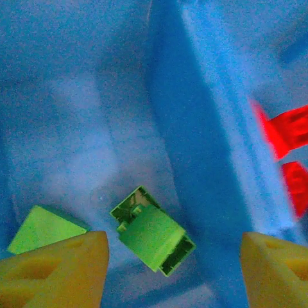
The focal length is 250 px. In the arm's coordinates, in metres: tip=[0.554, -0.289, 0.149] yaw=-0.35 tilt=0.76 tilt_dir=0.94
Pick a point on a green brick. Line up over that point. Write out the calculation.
Green brick: pixel (152, 235)
Where the gripper would land: (145, 234)
Gap right in the picture ≈ 0.004 m
Gap up in the picture ≈ -0.002 m
Picture right, in the arm's axes = (cos(yaw), sin(yaw)) = (cos(-0.35), sin(-0.35)) = (0.939, -0.343)
Picture up, in the arm's axes = (-sin(yaw), cos(yaw)) = (0.343, 0.939)
Move = gap right * picture right + gap up * picture up = 0.004 * (0.939, -0.343) + (-0.002) * (0.343, 0.939) = (0.003, -0.003) m
New position = tip + move = (0.554, -0.289) + (0.003, -0.003) = (0.557, -0.292) m
Length of the move = sqrt(0.003^2 + (-0.003)^2) = 0.004 m
Lined up before moving (within 0.02 m)? 0.004 < 0.02, so yes
